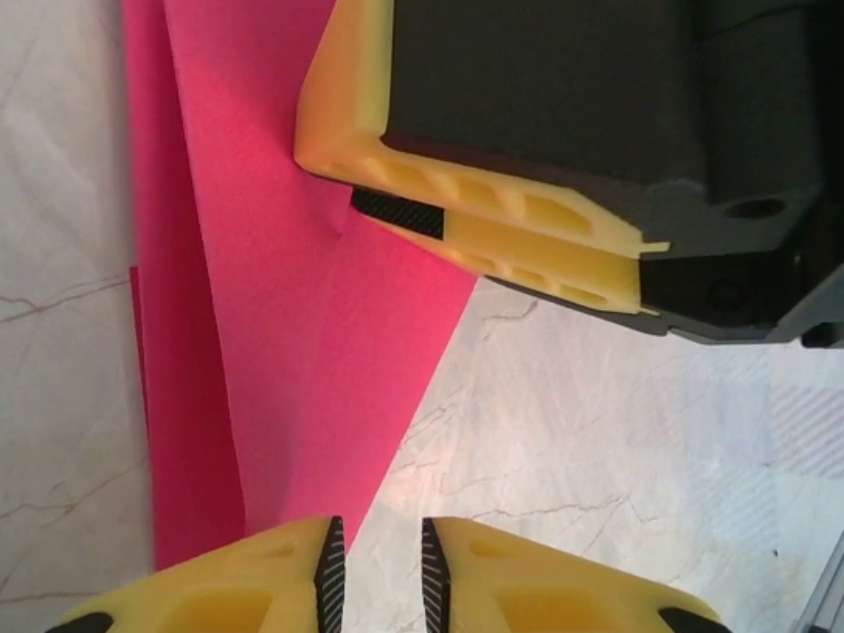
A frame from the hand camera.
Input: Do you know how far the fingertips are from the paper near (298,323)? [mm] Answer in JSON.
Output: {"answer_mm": 43}
